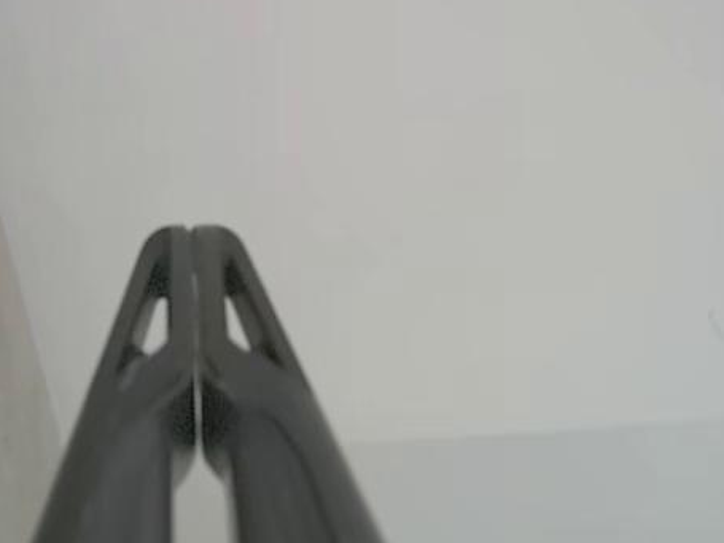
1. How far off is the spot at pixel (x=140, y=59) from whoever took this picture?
21.9 in.
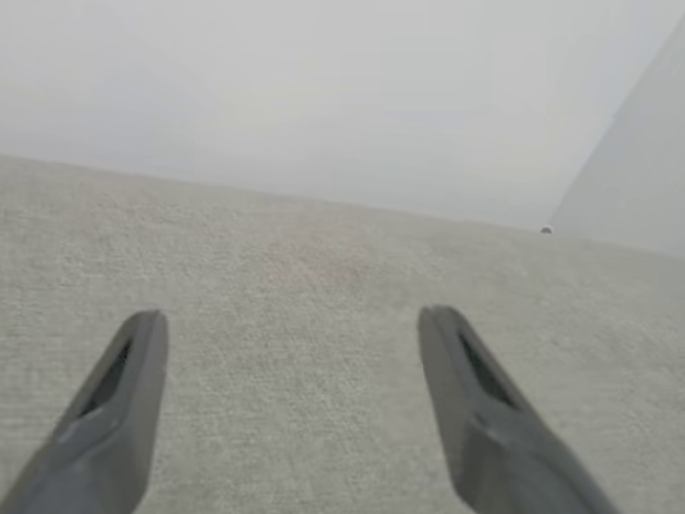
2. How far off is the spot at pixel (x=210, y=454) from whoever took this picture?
7.9 in.
